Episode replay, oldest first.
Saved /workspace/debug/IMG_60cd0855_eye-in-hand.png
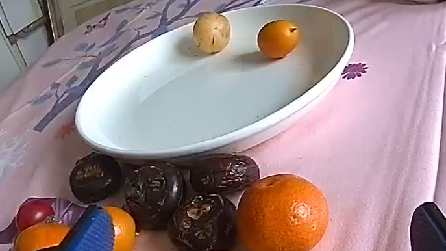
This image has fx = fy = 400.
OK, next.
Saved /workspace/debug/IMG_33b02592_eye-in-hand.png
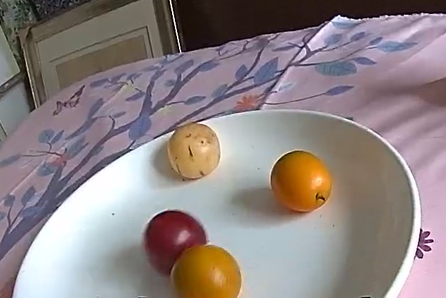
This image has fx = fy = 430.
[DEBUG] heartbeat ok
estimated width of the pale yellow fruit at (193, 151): 4.2 cm.
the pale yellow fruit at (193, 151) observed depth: 32.2 cm.
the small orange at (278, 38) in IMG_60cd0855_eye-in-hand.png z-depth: 36.8 cm.
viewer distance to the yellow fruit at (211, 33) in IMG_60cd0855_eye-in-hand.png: 42.7 cm.
